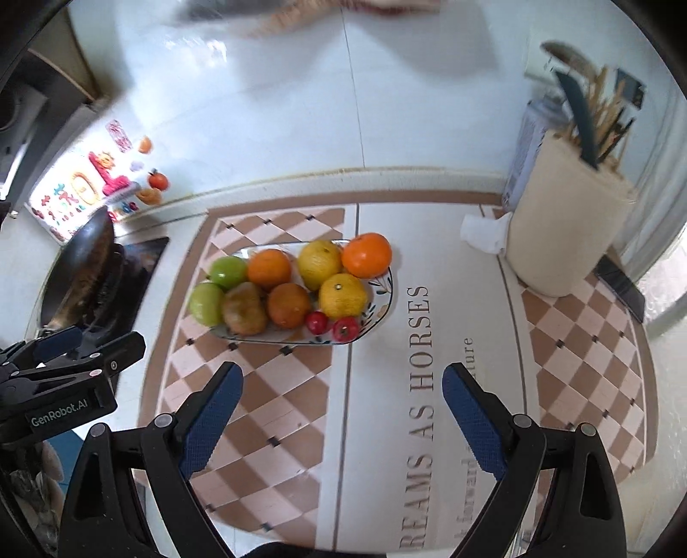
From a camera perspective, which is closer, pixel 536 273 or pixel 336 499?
pixel 336 499

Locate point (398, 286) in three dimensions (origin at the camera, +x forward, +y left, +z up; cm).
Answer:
(36.0, -7.8, 0.7)

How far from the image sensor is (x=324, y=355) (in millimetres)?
326

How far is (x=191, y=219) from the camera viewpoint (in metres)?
0.523

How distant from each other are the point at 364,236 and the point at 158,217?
21.42 inches

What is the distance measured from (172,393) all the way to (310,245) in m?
0.303

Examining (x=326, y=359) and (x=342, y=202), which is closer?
(x=326, y=359)

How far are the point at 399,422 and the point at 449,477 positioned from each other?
0.093 meters

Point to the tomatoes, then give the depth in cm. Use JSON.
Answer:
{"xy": [346, 329], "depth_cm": 29.1}

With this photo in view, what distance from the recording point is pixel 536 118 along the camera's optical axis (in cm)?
23.4

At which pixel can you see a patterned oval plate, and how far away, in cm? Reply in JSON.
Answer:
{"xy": [382, 301], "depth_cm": 32.8}

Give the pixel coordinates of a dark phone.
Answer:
[621,286]

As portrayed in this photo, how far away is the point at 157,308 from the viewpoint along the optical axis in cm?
40.7

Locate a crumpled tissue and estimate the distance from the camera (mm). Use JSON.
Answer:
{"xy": [483, 234], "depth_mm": 372}

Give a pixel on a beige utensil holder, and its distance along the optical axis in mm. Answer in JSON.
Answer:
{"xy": [567, 232], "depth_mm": 225}

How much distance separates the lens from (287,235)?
441 millimetres

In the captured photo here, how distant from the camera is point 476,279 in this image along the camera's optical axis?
1.139 ft

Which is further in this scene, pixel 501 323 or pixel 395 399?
pixel 501 323

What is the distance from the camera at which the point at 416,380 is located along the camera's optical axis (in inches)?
11.52

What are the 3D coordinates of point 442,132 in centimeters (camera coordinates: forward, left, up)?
(35.5, -16.3, 26.0)

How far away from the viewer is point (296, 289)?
1.035 feet

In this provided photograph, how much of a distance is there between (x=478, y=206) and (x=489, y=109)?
182 mm
